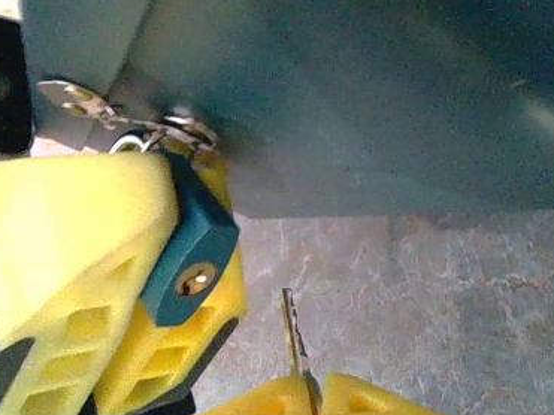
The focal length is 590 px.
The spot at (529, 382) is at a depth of 13.8 cm.
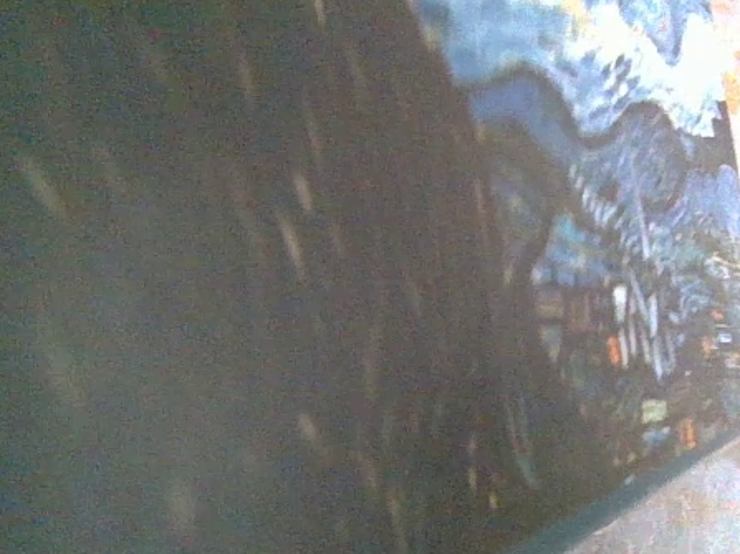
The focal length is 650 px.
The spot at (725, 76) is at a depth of 52.5 cm.
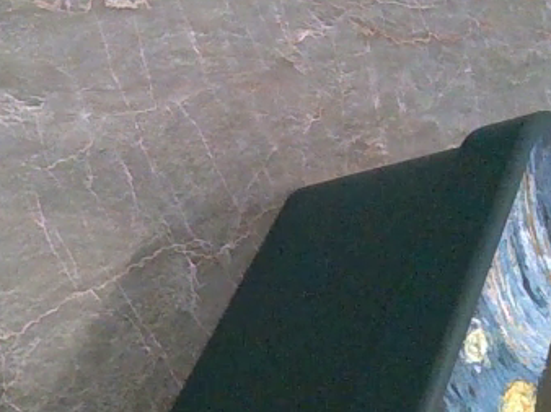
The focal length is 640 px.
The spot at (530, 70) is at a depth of 27.8 cm.
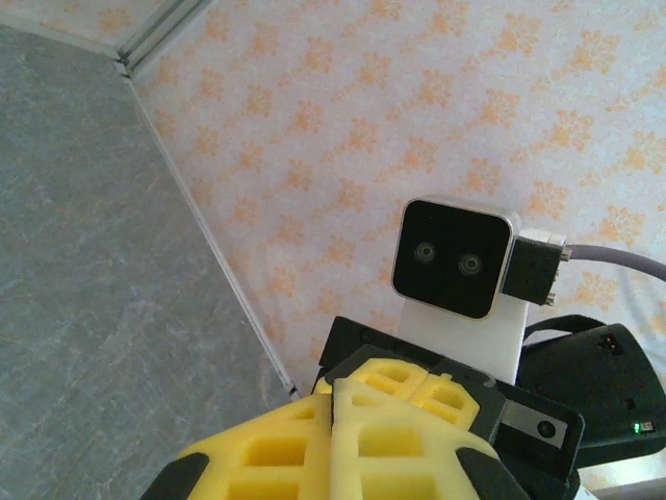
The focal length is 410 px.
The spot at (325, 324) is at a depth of 71.6 cm.
